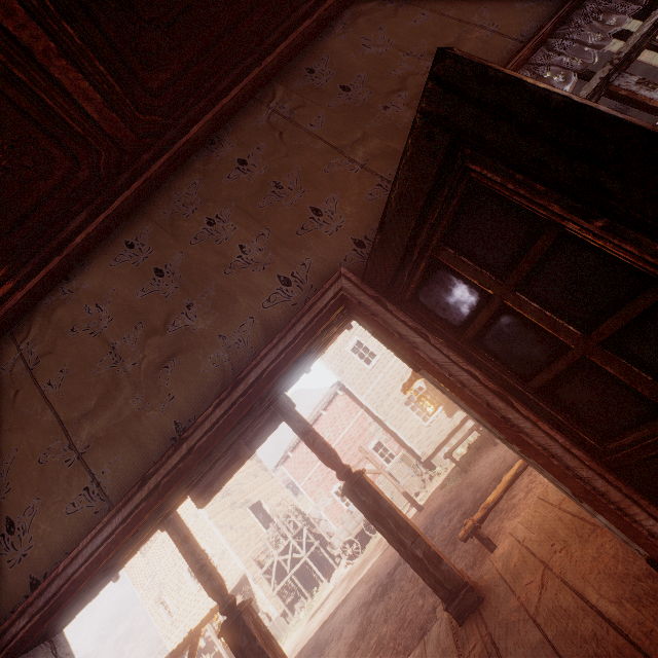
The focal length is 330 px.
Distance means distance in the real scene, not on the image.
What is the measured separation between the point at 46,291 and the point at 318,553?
29443mm

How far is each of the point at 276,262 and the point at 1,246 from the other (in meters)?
1.65

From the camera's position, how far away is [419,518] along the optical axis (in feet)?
41.1

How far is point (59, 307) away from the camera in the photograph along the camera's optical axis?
206cm

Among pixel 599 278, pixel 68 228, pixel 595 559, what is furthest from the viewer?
pixel 595 559

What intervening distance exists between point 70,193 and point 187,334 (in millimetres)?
1207

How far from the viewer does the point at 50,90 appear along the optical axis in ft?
5.53

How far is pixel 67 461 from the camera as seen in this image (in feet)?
5.68

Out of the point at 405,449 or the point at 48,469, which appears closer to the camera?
the point at 48,469

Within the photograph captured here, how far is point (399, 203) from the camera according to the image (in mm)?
1257

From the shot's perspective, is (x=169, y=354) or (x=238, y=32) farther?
(x=238, y=32)

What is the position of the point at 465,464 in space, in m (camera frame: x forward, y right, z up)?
(12.27, 5.08, -5.04)

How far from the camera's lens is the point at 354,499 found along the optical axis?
3762mm

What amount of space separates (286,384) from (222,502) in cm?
2684

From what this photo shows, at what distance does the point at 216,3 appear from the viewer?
1958 millimetres

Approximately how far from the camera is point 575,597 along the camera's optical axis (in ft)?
7.54

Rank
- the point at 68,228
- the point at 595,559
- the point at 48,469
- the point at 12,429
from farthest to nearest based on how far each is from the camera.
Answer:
the point at 595,559, the point at 68,228, the point at 12,429, the point at 48,469

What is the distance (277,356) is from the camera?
1559mm

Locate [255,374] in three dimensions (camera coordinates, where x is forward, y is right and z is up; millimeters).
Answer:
(1552, -347, -216)

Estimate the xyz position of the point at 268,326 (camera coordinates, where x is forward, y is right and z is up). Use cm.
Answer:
(173, -32, 1)

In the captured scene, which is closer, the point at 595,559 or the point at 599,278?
the point at 599,278

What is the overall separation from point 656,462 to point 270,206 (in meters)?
2.04

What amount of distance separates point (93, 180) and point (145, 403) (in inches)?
57.7
